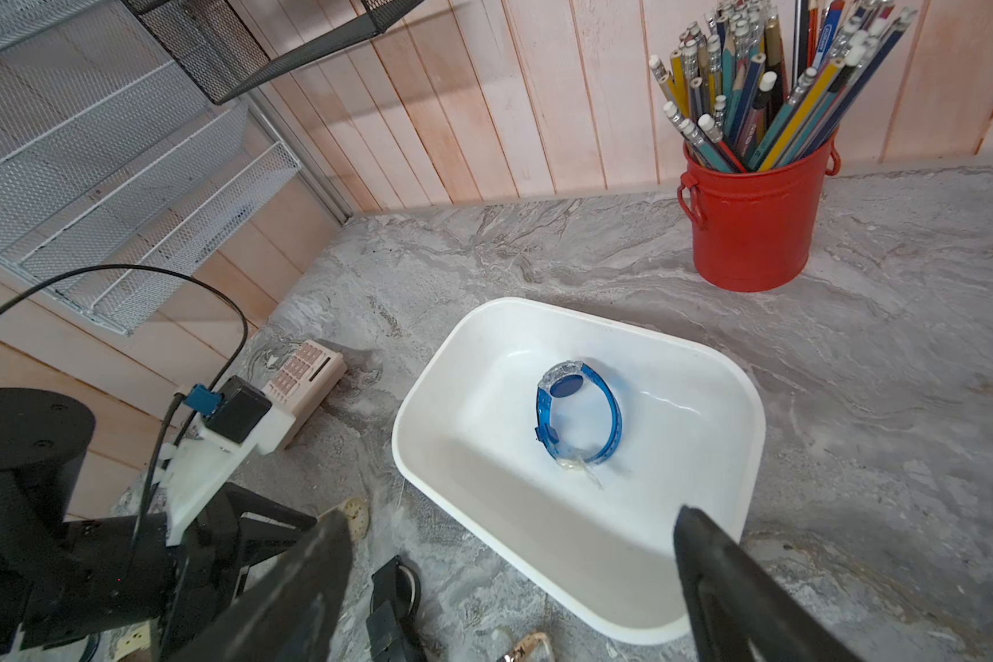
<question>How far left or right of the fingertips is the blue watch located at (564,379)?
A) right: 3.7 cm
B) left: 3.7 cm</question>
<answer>A) right: 3.7 cm</answer>
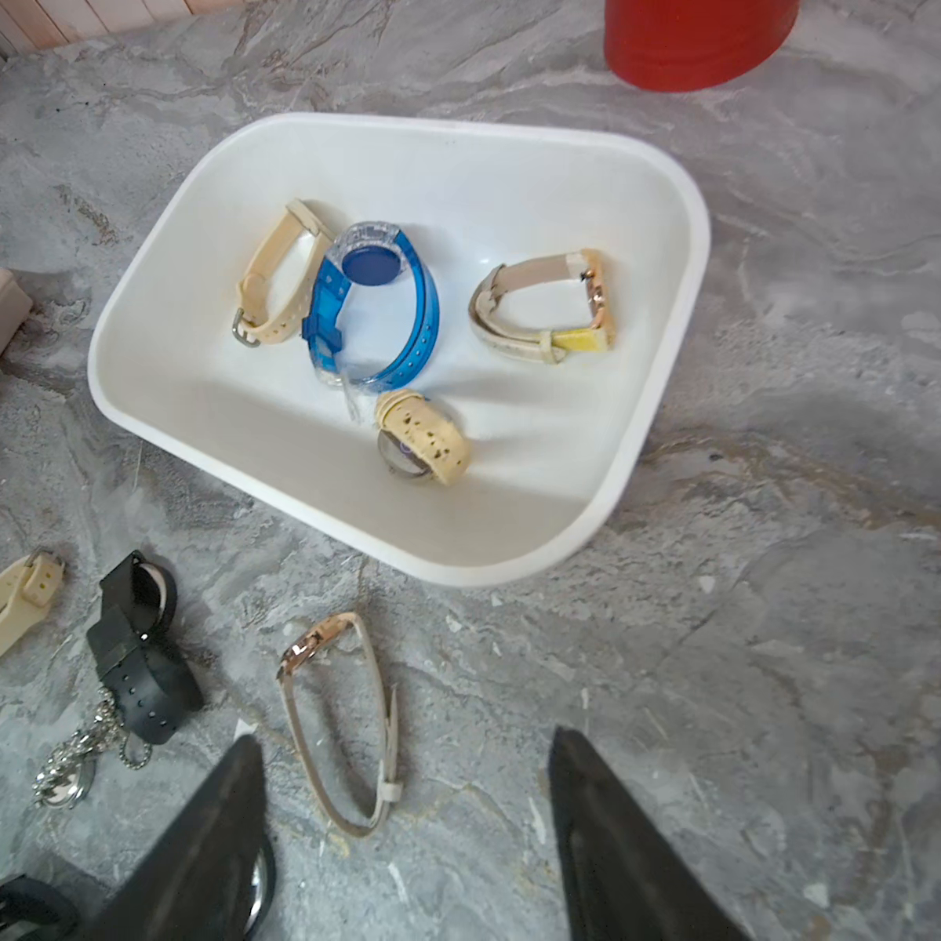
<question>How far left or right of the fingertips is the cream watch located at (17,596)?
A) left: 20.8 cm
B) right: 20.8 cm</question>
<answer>A) left: 20.8 cm</answer>
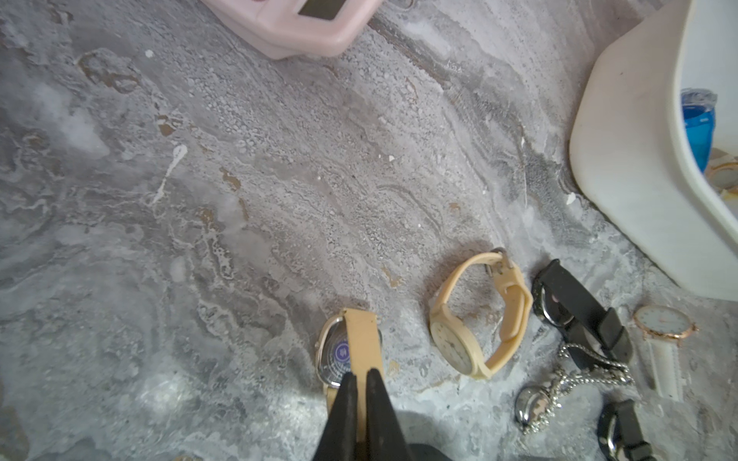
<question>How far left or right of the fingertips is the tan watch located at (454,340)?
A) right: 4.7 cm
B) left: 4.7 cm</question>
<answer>A) right: 4.7 cm</answer>
